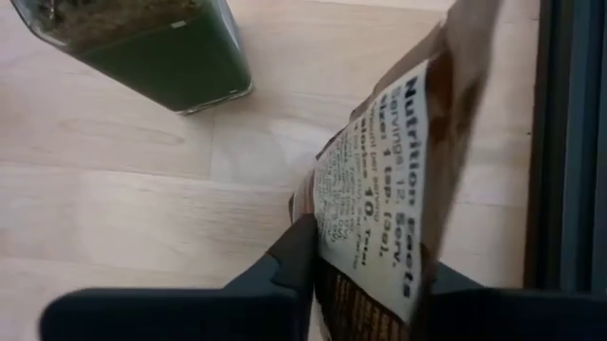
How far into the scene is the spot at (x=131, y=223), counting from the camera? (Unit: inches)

It's about 5.9 inches away.

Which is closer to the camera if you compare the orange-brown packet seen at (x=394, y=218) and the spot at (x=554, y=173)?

The orange-brown packet seen at (x=394, y=218), it seems.

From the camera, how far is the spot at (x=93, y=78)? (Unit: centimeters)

Approximately 15.5 centimeters.

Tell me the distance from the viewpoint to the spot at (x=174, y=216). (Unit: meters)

About 0.150 meters.

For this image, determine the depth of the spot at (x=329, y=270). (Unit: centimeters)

Depth: 8.3 centimeters.

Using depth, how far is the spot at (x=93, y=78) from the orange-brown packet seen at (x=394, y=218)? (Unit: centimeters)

They're about 16.8 centimeters apart.

